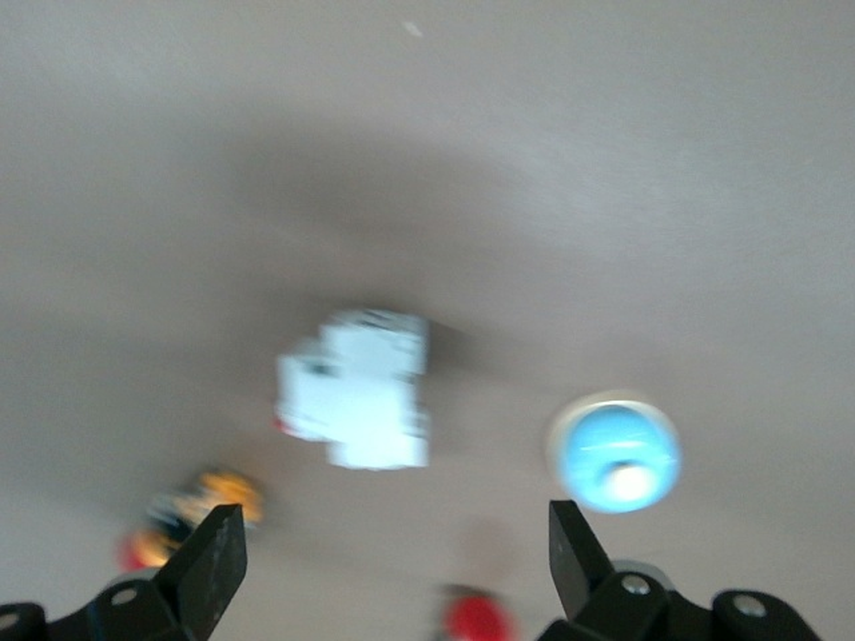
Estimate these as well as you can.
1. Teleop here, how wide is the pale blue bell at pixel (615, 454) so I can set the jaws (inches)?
~3.0 in.
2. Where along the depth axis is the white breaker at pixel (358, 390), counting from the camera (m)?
~0.261 m.
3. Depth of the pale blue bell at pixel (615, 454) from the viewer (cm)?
~26.3 cm.
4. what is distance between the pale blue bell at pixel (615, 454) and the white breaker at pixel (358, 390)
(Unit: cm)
~13.5 cm.
